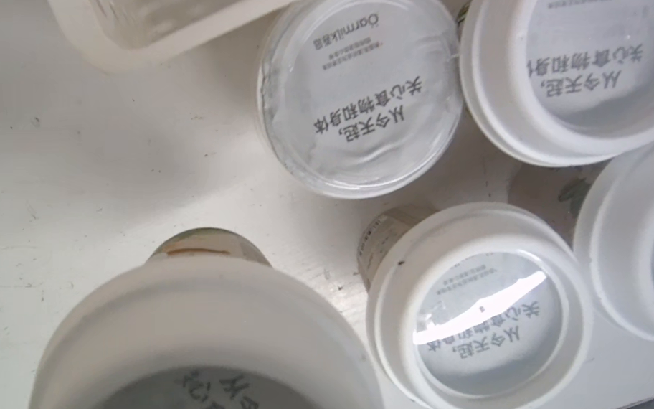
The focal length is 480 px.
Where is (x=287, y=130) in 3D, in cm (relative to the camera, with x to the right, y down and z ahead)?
(-1.5, -2.5, 17.2)

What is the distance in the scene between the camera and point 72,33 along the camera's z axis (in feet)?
0.42

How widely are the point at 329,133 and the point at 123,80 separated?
0.332 ft

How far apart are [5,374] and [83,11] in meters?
0.19

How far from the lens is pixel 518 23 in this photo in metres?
0.16

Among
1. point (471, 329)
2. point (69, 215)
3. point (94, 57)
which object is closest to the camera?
point (94, 57)

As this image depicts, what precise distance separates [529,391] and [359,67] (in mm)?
119

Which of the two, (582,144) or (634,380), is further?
(634,380)

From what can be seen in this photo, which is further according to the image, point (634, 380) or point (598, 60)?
point (634, 380)

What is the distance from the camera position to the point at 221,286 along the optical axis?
0.08m

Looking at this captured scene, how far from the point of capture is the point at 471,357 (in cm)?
19.0

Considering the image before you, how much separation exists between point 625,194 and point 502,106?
0.05 metres

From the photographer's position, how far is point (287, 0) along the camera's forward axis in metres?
0.14

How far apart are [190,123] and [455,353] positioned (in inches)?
5.50

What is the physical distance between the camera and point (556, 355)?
186 millimetres

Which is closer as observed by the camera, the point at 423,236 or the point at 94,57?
the point at 94,57

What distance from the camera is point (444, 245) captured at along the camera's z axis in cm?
17.0

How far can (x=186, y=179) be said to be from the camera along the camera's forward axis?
8.68 inches

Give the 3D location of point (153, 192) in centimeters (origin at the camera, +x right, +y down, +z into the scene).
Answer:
(-8.3, -0.5, 21.8)

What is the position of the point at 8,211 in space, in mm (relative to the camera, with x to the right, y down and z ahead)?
(-154, 3, 205)

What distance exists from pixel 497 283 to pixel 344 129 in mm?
72

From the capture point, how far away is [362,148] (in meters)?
0.18

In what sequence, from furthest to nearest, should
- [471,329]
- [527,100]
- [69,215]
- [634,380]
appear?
[634,380]
[69,215]
[471,329]
[527,100]
